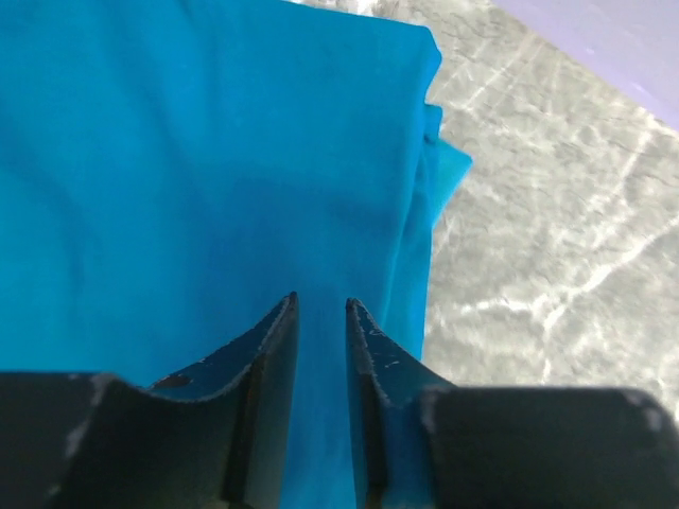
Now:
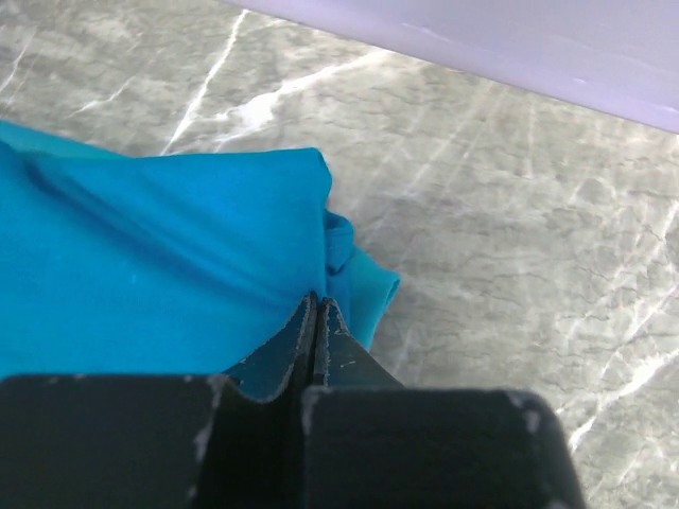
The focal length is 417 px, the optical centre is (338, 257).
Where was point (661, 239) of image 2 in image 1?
[621, 180]
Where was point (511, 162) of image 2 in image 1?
[539, 100]
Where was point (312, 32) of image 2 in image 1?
out of view
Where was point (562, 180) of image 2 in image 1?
[569, 122]
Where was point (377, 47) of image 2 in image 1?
out of view
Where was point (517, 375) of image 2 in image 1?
[521, 266]
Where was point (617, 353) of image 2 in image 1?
[585, 259]
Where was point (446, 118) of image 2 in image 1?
[500, 53]
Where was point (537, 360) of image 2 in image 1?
[536, 256]
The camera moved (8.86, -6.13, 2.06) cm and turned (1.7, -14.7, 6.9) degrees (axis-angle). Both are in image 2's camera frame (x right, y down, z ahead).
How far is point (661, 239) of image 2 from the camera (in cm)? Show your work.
Same point in image 1: (621, 180)
Lens distortion: small
Without the rotation = (621, 180) rotated by (-1.7, 14.7, -6.9) degrees = (797, 126)
Parallax in x = 797 - 661 = 136 px
Pixels from centre = 797 - 338 = 459 px
Depth = (focal length * move right - pixels from centre * move ahead) / parallax = (417 * 8.86 - 459 * 2.06) / 136 = (3694.62 - 945.54) / 136 = 2749.08 / 136 = 20.2 cm
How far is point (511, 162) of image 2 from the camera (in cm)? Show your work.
Same point in image 1: (539, 100)
Lens distortion: small
Without the rotation = (539, 100) rotated by (-1.7, 14.7, -6.9) degrees = (664, 55)
Parallax in x = 664 - 511 = 153 px
Pixels from centre = 664 - 338 = 326 px
Depth = (focal length * move right - pixels from centre * move ahead) / parallax = (417 * 8.86 - 326 * 2.06) / 153 = (3694.62 - 671.56) / 153 = 3023.06 / 153 = 19.8 cm
